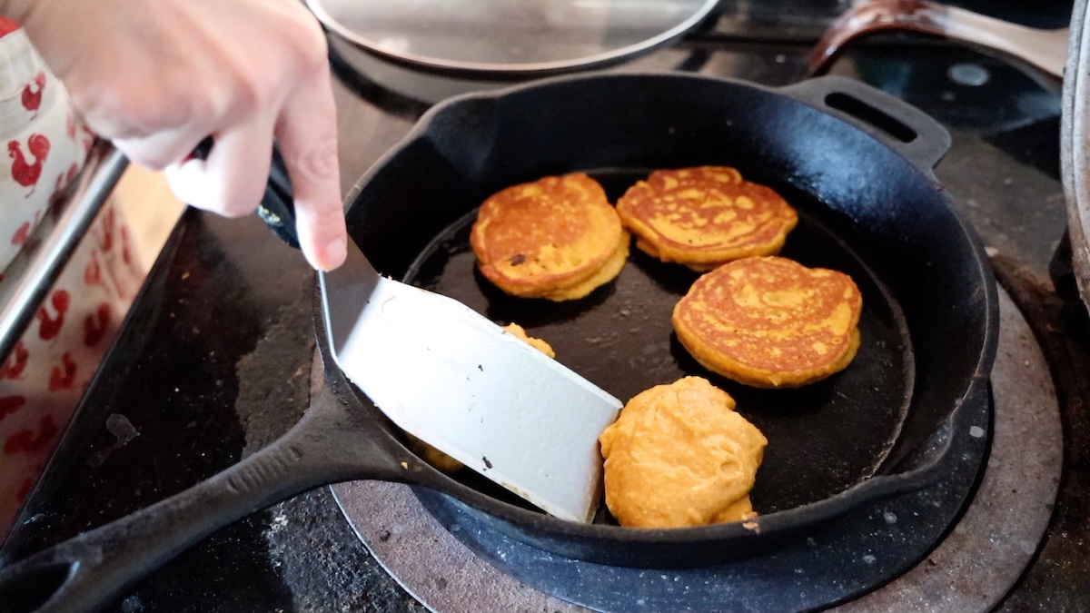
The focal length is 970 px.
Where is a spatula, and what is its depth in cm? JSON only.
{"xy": [462, 379], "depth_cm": 35.2}
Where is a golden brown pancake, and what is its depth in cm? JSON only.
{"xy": [770, 321], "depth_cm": 42.4}
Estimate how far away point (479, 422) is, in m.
0.347
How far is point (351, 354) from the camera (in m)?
0.343
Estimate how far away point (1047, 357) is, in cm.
41.8
